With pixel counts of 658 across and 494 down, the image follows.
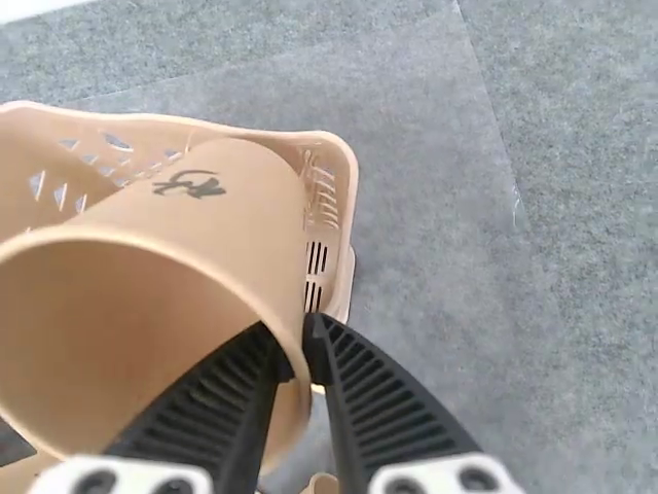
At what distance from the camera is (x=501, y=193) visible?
335 mm

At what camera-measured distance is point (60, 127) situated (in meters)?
0.194

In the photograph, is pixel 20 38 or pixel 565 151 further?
pixel 20 38

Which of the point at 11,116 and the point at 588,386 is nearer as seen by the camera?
the point at 11,116

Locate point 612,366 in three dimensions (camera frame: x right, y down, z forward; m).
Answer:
(0.179, 0.078, 0.305)

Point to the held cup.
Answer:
[184, 206]

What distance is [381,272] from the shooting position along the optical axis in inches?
12.80

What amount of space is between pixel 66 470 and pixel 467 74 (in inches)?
14.24

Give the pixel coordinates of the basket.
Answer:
(326, 196)

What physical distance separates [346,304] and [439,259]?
0.237 feet

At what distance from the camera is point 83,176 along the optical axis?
22.7 centimetres

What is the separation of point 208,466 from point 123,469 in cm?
1.4

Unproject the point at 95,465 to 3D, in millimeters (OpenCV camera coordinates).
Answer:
(-39, 34, 73)

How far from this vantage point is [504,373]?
306 mm

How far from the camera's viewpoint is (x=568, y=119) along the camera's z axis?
0.347m

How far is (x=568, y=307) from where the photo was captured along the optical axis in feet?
1.033

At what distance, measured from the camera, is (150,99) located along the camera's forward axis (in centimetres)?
36.4

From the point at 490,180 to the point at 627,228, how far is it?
0.099 meters

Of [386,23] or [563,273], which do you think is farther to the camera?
[386,23]
